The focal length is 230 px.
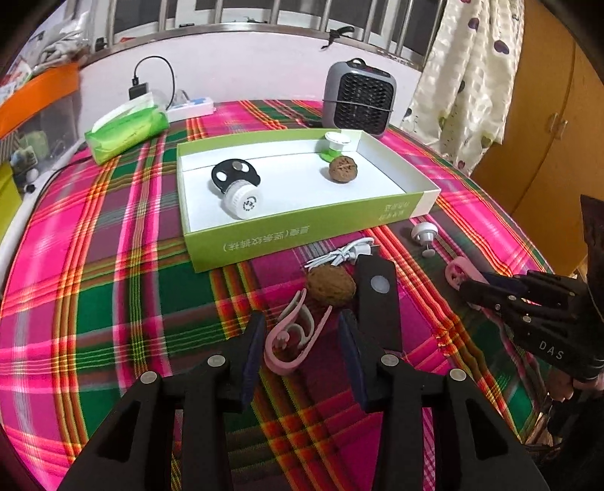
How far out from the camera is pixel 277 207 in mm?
198

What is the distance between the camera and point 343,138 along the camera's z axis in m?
0.252

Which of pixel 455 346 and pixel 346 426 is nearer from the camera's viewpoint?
pixel 346 426

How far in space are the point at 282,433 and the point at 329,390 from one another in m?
0.034

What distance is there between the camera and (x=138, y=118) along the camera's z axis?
24.9 cm

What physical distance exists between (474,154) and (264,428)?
0.985 metres

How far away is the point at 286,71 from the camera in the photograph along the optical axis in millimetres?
464

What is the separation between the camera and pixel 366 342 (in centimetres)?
8.9

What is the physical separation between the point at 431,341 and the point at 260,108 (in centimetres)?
51.2

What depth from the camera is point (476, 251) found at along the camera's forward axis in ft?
0.684

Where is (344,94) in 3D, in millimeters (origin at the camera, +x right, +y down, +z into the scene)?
(65, -245, 284)

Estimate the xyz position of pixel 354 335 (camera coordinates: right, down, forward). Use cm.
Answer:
(2.3, 3.3, 9.4)

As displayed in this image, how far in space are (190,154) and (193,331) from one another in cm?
18.2

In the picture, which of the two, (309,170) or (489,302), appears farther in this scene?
(309,170)

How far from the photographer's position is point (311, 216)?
0.150 m

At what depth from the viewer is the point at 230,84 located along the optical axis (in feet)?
1.457

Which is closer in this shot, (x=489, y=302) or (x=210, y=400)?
(x=210, y=400)

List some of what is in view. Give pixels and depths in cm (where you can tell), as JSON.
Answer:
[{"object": "power strip", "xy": [190, 107], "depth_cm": 34.0}, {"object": "black remote", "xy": [377, 298], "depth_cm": 12.7}, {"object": "white USB cable", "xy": [343, 255]}, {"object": "green-and-white box", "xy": [310, 230], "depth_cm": 16.2}, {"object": "green-and-white spool", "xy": [334, 145], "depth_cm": 25.1}, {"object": "green tissue pack", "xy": [125, 130], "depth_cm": 23.6}]
